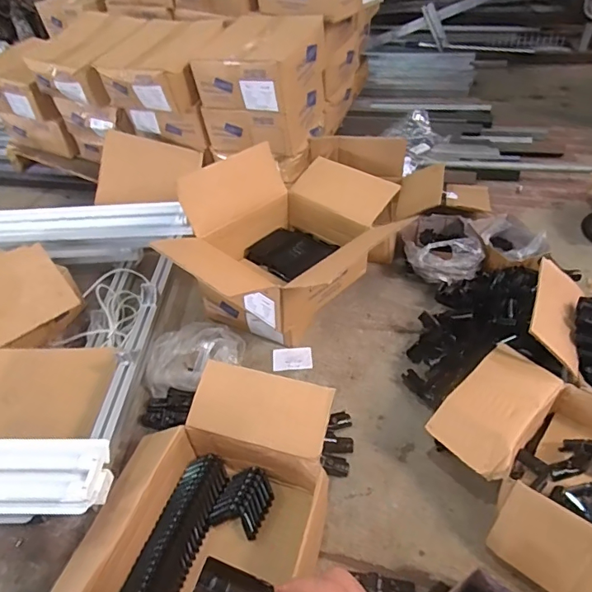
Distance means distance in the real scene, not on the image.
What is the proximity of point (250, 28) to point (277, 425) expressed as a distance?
1.20m

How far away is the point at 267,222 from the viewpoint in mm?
1252

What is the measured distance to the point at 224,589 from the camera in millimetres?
319

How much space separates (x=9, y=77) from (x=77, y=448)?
1.34m

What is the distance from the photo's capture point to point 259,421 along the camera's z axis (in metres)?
0.84

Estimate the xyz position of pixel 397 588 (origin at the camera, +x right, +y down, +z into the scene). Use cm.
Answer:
(16.5, 47.6, 75.7)

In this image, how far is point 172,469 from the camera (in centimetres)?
88.3

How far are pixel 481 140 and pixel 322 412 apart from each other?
1.50 meters

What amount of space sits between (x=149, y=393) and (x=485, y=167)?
1.43m

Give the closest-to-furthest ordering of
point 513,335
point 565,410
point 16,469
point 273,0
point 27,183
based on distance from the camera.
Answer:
point 16,469 → point 565,410 → point 513,335 → point 273,0 → point 27,183

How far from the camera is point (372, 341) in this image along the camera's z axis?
1181 mm

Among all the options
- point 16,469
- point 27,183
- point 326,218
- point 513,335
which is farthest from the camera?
point 27,183

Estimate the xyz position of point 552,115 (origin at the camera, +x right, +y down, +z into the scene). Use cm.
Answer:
(123.4, -86.7, 226.8)

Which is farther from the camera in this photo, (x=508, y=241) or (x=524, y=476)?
(x=508, y=241)

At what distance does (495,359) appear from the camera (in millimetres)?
937

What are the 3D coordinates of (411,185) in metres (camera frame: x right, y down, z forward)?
(0.357, -0.341, 1.448)

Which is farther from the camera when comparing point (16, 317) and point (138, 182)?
point (138, 182)

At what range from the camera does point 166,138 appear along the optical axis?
153.7 centimetres

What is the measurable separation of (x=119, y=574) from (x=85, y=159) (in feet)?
4.70

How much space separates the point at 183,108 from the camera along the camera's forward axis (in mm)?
1383

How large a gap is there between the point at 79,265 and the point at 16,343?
0.38 meters

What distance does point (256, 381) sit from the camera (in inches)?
33.73

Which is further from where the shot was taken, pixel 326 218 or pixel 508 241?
pixel 508 241
